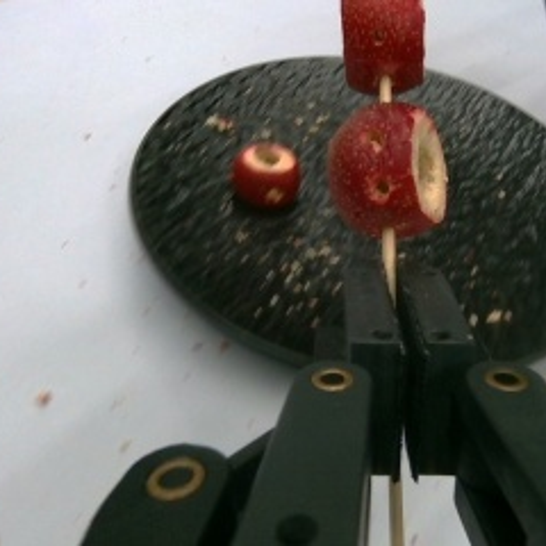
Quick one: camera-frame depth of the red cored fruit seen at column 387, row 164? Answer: 82 millimetres
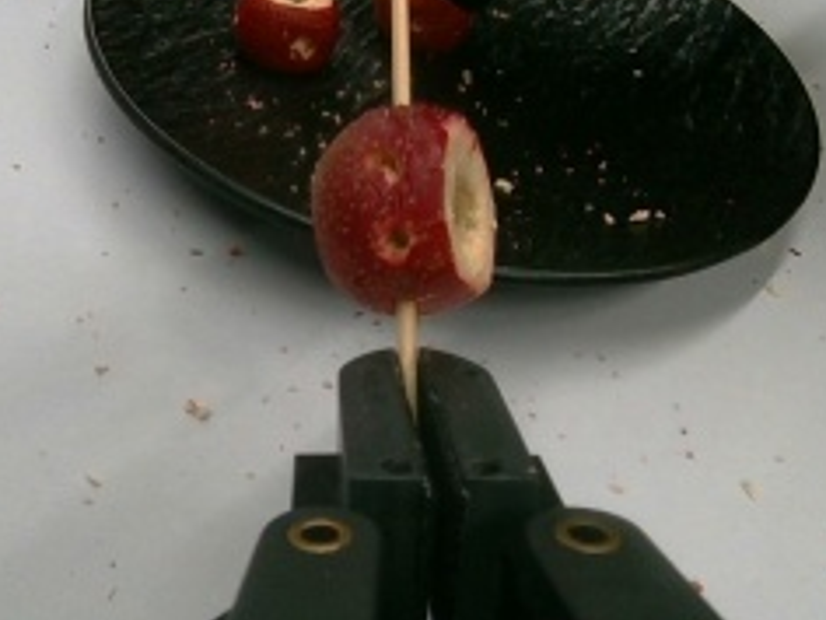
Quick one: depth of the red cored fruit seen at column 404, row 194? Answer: 83 millimetres
